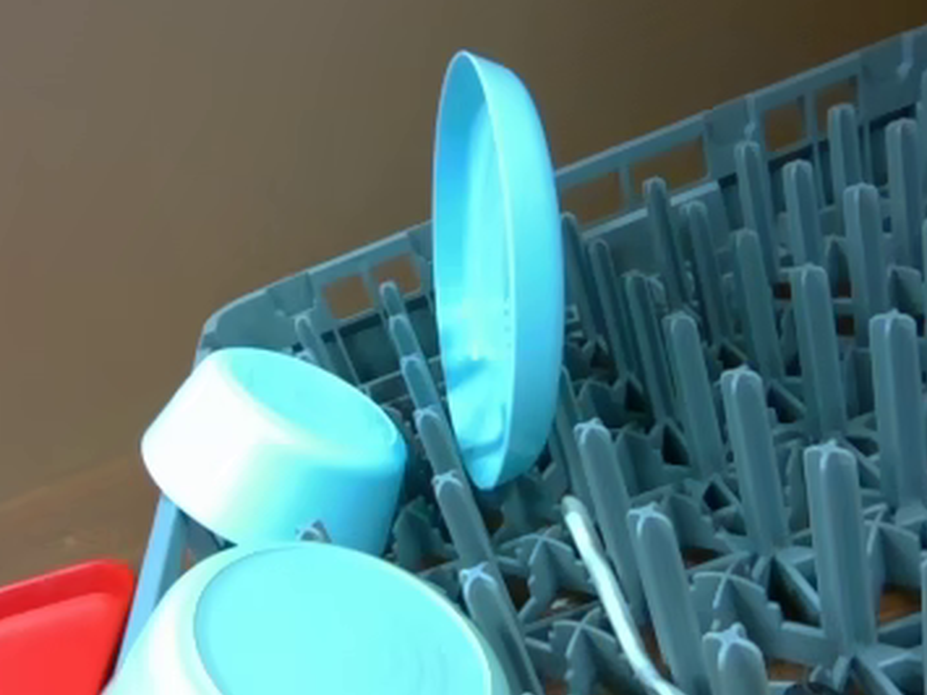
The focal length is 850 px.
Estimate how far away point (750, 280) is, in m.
0.41
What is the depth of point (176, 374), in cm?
62.9
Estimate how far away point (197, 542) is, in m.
0.34
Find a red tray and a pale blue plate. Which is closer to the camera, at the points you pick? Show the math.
Red tray: at (22, 644), depth ≈ 47.5 cm
Pale blue plate: at (473, 173), depth ≈ 41.6 cm
Comparison: 41.6 < 47.5
Answer: pale blue plate
